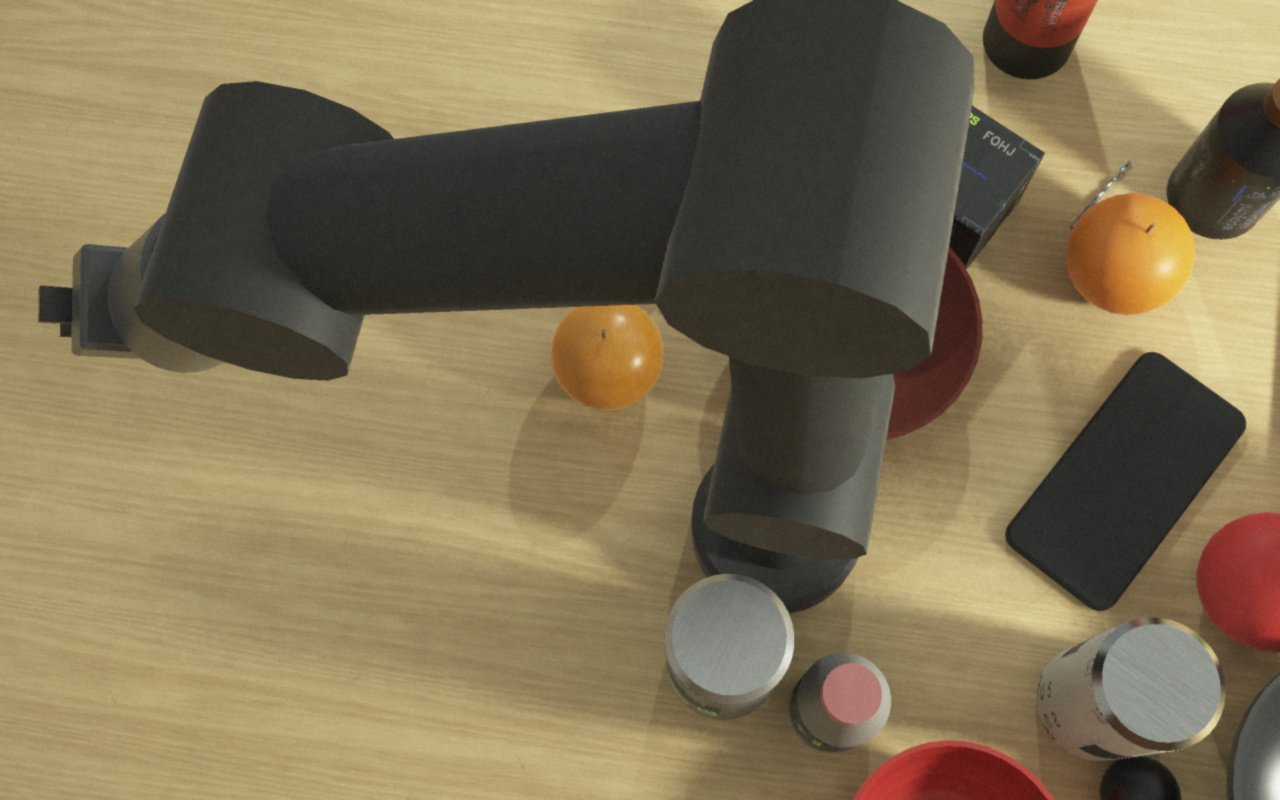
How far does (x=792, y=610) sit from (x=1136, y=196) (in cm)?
32.4

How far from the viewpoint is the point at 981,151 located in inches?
32.80

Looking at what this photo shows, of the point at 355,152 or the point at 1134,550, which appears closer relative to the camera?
the point at 355,152

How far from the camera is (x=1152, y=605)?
0.823 m

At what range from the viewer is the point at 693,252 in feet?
1.206

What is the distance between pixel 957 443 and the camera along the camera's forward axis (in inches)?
33.68

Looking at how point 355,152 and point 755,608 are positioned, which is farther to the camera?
point 755,608

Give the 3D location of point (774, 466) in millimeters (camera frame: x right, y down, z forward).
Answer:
(56, 28, 583)

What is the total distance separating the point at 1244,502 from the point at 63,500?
2.372ft

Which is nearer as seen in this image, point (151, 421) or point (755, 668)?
point (755, 668)

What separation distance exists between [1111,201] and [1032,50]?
12.3cm

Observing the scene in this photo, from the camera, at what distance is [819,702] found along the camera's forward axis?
72.0cm

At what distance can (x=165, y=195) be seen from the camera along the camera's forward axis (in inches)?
36.22

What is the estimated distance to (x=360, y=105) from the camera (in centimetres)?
93.5

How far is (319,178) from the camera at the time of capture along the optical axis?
1.525ft

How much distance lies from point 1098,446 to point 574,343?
32.4 centimetres

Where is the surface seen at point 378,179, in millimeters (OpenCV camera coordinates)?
(-85, -71, 450)
